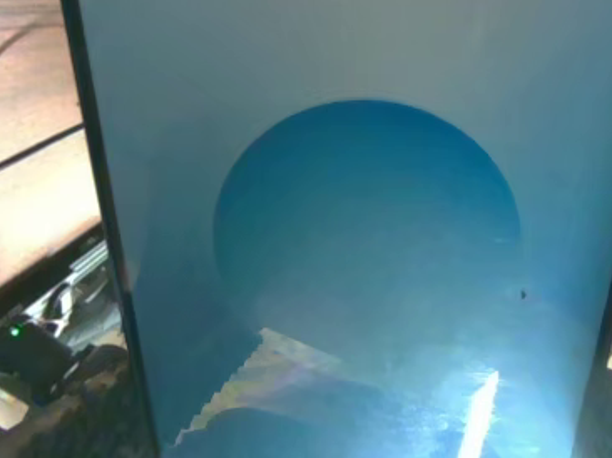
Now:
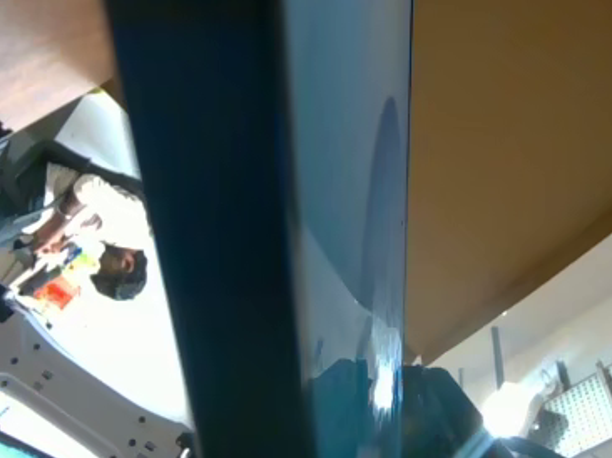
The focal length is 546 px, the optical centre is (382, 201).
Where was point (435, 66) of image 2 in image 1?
hidden
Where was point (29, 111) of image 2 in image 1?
hidden
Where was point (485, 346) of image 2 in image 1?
hidden
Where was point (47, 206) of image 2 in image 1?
hidden
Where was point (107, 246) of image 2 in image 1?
hidden
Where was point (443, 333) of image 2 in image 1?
hidden
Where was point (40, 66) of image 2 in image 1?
hidden
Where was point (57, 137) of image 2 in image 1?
hidden
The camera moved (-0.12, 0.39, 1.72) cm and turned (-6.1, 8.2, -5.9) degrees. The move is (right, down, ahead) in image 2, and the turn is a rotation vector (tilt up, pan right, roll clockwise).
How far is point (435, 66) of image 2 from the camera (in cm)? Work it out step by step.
Match in image 1: hidden, so can't triangulate
Depth by eye ≈ 86.7 cm
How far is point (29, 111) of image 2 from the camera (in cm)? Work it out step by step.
Match in image 1: hidden, so can't triangulate
Depth by eye ≈ 66.5 cm
